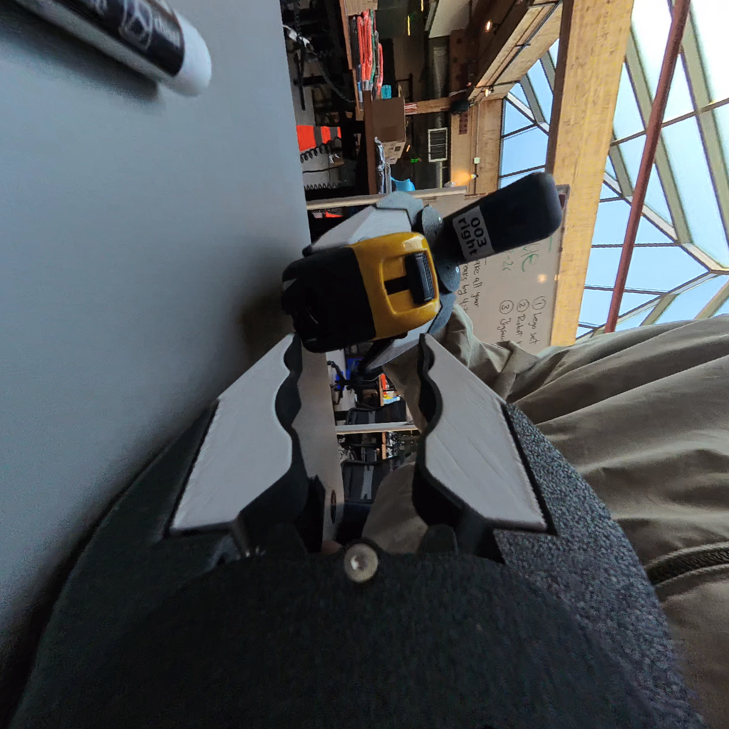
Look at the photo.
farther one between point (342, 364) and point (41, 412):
Point (342, 364)
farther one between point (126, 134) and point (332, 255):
Point (332, 255)
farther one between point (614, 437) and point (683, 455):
Point (614, 437)
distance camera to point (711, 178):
4068mm
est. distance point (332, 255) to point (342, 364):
4803mm
